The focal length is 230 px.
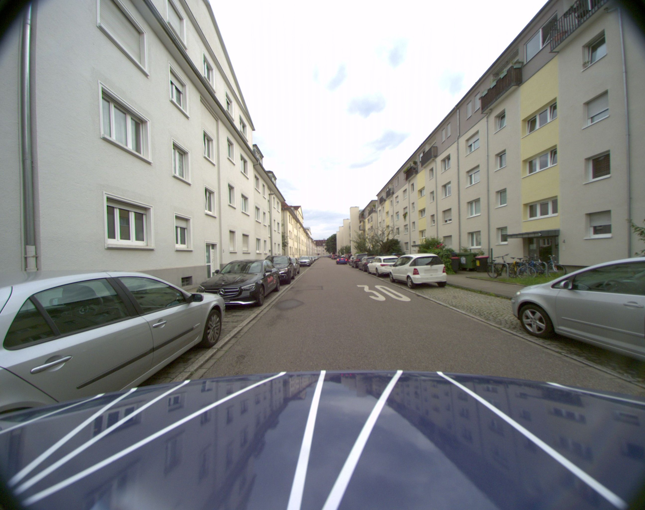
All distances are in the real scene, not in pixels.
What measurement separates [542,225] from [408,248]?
21982mm

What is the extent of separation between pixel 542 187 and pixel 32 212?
832 inches

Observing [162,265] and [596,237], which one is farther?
[596,237]

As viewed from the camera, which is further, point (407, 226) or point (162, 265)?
point (407, 226)

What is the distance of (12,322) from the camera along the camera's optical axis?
1562 millimetres

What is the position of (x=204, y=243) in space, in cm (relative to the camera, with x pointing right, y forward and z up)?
(-629, 1199, 76)

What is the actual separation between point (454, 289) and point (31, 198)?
13457 millimetres

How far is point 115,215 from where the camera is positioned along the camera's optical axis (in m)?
6.93

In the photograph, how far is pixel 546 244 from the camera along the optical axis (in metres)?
14.7

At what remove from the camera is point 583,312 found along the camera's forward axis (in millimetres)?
3419

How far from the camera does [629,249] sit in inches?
376

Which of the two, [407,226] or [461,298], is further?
[407,226]

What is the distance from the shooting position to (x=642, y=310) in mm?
2775

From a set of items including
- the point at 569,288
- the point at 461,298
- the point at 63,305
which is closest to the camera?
the point at 63,305

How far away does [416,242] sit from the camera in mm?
31669

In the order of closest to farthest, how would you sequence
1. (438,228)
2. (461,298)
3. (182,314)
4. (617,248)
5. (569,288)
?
1. (182,314)
2. (569,288)
3. (461,298)
4. (617,248)
5. (438,228)

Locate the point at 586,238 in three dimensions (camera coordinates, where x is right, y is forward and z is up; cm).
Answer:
(1303, 1123, 94)

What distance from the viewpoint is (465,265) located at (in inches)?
629

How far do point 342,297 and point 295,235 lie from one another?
145 ft

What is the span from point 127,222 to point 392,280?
11.9 meters

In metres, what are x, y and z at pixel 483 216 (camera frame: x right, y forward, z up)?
(12.88, 18.21, 3.30)

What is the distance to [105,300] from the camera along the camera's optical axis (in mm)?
2251

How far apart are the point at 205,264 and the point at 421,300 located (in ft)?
34.9
